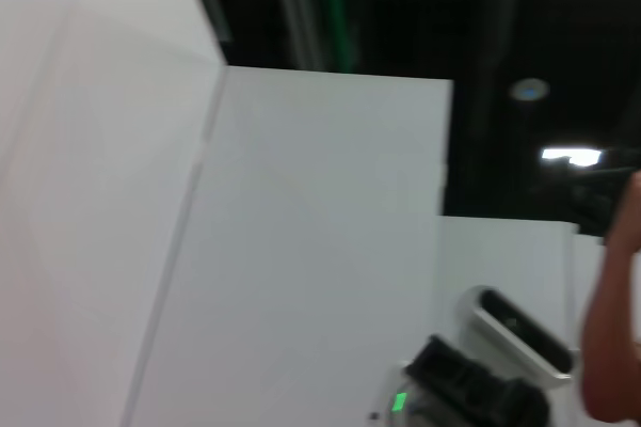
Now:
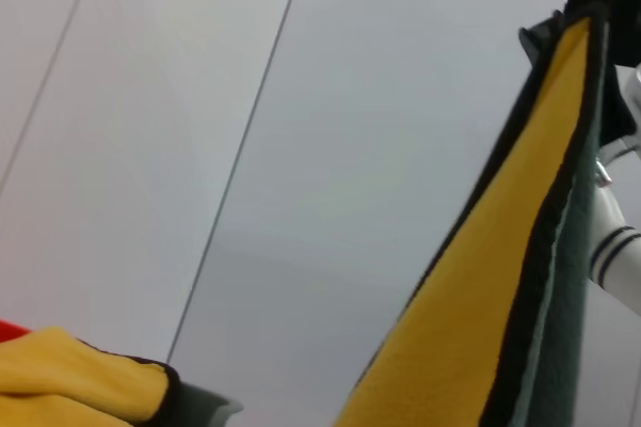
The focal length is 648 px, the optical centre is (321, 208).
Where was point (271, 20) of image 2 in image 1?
[164, 230]
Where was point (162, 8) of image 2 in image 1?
[48, 248]
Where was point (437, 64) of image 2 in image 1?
[331, 252]
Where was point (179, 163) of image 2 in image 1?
[76, 401]
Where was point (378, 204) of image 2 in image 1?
[293, 403]
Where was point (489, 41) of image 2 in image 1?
[375, 225]
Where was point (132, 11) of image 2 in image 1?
[16, 260]
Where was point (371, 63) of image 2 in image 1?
[268, 259]
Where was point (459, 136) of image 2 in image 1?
[362, 320]
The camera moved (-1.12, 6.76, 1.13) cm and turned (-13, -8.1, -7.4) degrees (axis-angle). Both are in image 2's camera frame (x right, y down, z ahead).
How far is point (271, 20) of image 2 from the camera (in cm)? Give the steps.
In image 1: (164, 230)
Lens distortion: small
Corrected for the turn = (164, 230) rotated by (13, 8.1, 7.4) degrees = (264, 68)
Disparity in y = 68 - 20 = 48 px
Pixels from centre = 68 - 208 = -140 px
Depth = (focal length * move down - pixels from centre * move ahead) / disparity = (648 * 6.76 - (-140) * 1.13) / 48 = (4380.48 - (-158.2)) / 48 = 4538.68 / 48 = 94.6 cm
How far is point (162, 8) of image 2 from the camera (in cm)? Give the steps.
In image 1: (48, 248)
Lens distortion: small
Corrected for the turn = (48, 248) rotated by (13, 8.1, 7.4) degrees = (153, 73)
Disparity in y = 73 - 8 = 65 px
Pixels from centre = 73 - 208 = -135 px
Depth = (focal length * move down - pixels from centre * move ahead) / disparity = (648 * 6.76 - (-135) * 1.13) / 65 = (4380.48 - (-152.55)) / 65 = 4533.03 / 65 = 69.7 cm
